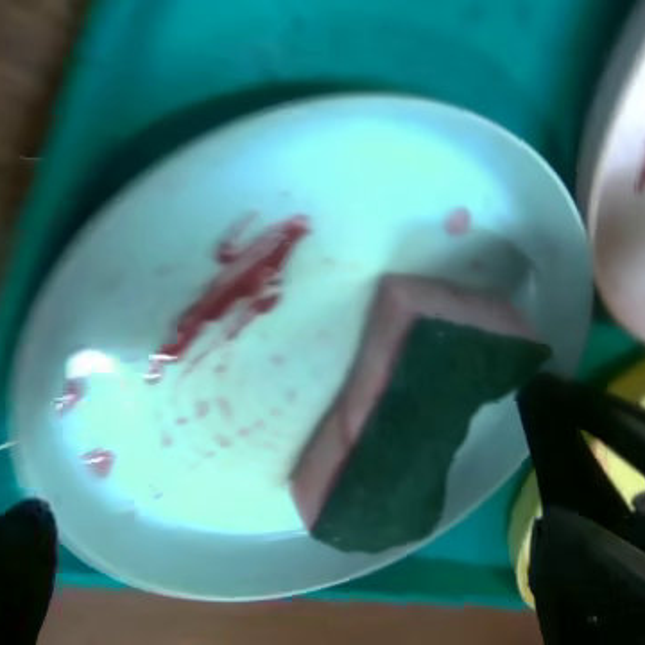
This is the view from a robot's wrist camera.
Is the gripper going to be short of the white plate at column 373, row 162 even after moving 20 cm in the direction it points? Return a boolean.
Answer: False
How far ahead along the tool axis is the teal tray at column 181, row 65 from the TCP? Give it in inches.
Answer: 3.3 in
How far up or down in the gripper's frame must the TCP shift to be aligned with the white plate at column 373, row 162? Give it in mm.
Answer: Up by 41 mm
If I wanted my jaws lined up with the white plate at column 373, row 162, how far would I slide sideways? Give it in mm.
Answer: Right by 23 mm
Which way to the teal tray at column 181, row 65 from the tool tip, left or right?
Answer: Left
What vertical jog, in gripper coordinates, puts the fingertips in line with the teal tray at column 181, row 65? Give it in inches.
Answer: Up by 2.6 in
